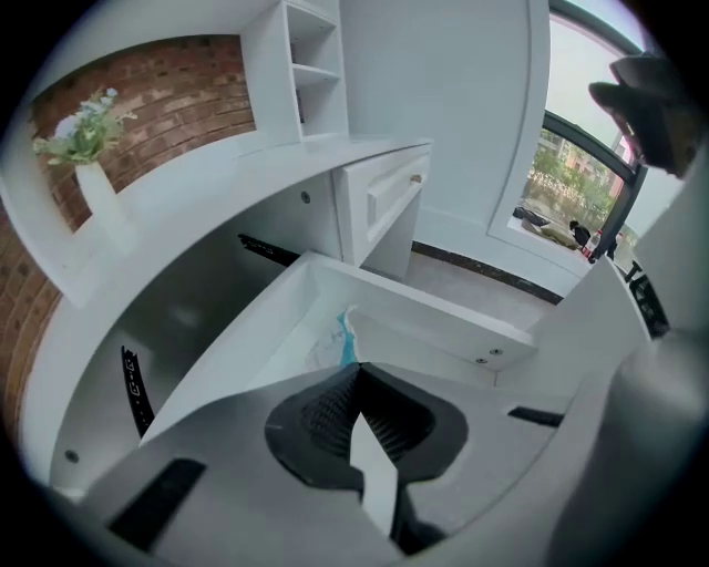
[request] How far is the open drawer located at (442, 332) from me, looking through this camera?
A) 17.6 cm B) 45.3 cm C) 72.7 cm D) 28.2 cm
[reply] A)
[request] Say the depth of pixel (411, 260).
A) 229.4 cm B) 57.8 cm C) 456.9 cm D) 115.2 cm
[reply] D)
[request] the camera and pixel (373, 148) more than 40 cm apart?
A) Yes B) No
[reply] B)
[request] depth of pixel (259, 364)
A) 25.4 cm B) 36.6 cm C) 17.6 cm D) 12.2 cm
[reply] C)
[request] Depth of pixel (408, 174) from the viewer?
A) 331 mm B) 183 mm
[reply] A)
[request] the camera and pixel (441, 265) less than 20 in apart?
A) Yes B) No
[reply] B)
